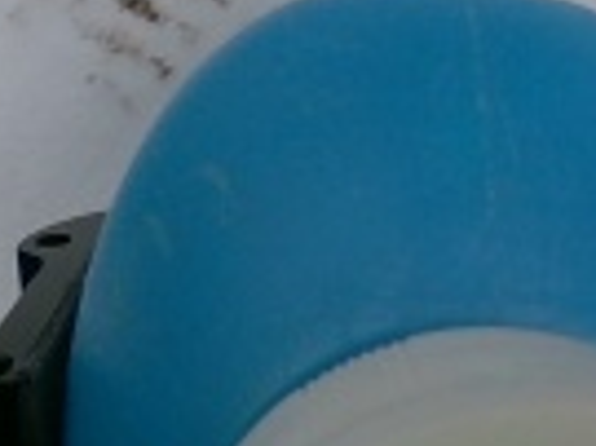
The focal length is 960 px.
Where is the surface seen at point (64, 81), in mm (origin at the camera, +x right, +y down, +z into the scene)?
(-57, -34, 234)

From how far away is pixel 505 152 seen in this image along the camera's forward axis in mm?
82

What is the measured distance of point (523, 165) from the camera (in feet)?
0.267

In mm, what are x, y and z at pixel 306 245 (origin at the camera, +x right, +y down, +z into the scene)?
(1, 2, 78)

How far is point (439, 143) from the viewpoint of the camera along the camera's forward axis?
8.1 cm

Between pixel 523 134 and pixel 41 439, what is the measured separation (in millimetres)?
49

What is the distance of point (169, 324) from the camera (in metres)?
0.081

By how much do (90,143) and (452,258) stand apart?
173 mm

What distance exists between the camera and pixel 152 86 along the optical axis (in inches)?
9.23

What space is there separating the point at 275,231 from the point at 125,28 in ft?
0.541

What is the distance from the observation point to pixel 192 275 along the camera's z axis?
81 mm

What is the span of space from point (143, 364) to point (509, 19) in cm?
4.7

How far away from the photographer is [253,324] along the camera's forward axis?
0.252 ft

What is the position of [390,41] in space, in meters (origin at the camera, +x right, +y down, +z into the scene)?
(0.009, -0.017, 0.089)

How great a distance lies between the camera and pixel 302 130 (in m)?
0.084

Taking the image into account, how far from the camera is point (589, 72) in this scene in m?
0.090
